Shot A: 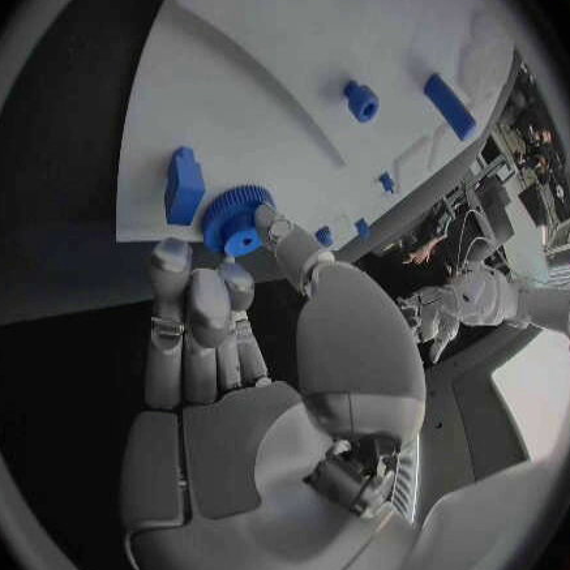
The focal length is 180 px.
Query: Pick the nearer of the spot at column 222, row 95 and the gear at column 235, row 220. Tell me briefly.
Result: The nearer one is the spot at column 222, row 95.
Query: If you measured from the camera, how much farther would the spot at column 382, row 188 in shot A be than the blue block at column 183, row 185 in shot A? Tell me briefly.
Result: About 15.7 cm further away.
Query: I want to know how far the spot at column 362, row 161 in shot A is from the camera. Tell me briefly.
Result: Approximately 13.8 cm.
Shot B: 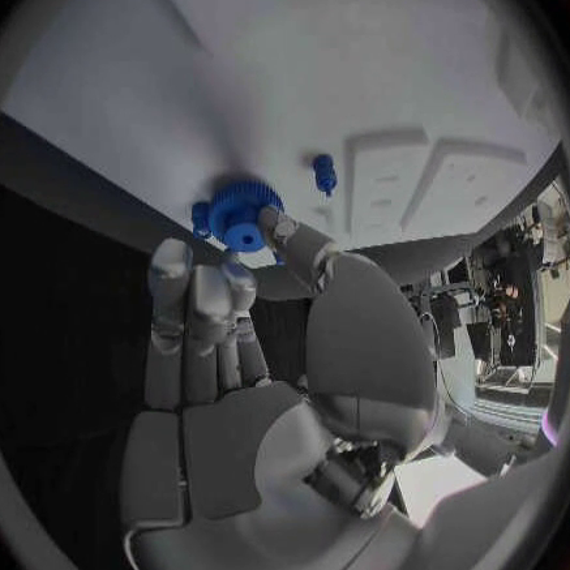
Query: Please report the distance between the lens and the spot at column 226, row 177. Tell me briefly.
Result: Somewhere near 11.2 cm.
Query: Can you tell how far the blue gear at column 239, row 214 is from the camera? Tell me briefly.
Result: Around 12.2 cm.
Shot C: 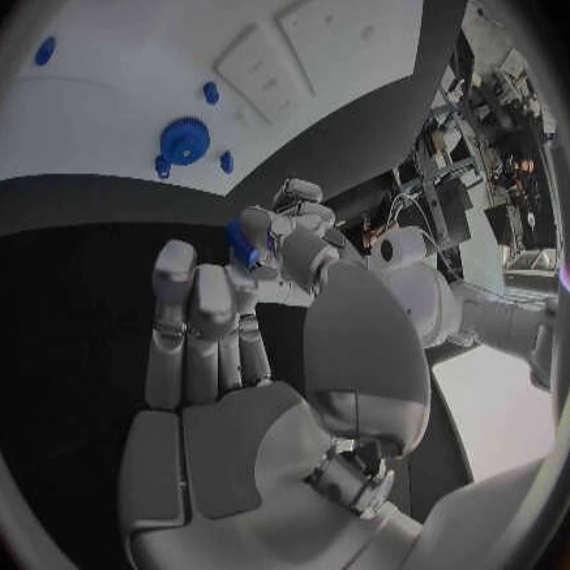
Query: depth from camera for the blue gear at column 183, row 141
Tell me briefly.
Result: 15.0 cm or so.
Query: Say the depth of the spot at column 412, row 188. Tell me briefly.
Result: Maybe 96.0 cm.
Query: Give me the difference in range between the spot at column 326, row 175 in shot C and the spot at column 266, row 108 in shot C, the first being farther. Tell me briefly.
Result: It's 27.1 cm deeper.
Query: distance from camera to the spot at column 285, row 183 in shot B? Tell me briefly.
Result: 12.4 cm, roughly.
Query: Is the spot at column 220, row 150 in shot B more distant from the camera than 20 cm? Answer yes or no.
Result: no
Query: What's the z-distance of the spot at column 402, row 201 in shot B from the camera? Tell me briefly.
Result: 13.3 cm from the camera.
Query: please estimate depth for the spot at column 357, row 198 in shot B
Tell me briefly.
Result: The spot at column 357, row 198 in shot B sits about 13.0 cm away.
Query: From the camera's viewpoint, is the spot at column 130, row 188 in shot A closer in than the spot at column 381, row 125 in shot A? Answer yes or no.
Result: yes
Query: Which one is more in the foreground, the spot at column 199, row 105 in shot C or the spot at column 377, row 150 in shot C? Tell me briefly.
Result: The spot at column 199, row 105 in shot C, I think.
